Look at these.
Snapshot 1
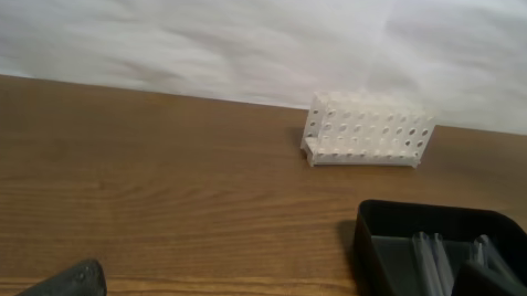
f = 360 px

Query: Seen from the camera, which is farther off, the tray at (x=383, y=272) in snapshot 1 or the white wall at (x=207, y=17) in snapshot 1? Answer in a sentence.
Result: It would be the white wall.
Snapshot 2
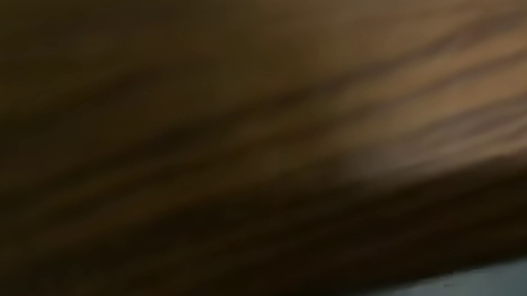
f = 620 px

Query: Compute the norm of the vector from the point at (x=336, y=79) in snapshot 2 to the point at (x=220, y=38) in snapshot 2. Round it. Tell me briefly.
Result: approx 3 cm
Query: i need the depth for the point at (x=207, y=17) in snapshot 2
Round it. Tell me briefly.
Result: 18 cm.
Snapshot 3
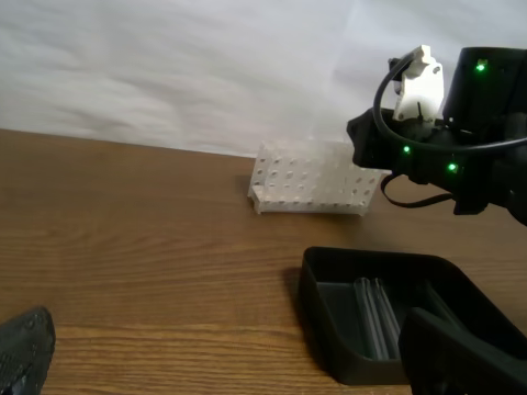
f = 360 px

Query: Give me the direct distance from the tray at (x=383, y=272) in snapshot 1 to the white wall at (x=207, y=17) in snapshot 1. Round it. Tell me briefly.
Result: About 45 cm apart.
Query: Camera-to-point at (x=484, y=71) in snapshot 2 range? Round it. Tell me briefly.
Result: Around 18 cm.
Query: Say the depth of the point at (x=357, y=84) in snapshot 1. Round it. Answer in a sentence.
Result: It's 64 cm away.
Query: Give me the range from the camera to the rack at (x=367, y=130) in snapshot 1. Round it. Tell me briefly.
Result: Maybe 49 cm.
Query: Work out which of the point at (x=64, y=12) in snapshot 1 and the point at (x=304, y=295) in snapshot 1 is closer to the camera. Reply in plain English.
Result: The point at (x=304, y=295) in snapshot 1, by the look of it.
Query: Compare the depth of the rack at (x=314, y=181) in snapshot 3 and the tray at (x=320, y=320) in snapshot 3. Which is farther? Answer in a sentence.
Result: The rack is farther.
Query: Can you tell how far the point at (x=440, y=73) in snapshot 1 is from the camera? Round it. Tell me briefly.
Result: 65 cm.
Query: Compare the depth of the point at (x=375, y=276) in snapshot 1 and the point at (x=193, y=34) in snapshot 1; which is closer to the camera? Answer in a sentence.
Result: That would be the point at (x=375, y=276) in snapshot 1.
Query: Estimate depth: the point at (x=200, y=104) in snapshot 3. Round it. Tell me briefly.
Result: Roughly 59 cm.
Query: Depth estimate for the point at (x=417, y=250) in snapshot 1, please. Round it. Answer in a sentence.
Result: I'd estimate 37 cm.
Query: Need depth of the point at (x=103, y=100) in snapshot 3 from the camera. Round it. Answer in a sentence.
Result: It's roughly 55 cm from the lens.
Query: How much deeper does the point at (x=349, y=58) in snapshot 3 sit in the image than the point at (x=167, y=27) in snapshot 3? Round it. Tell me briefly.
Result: Around 9 cm, I think.
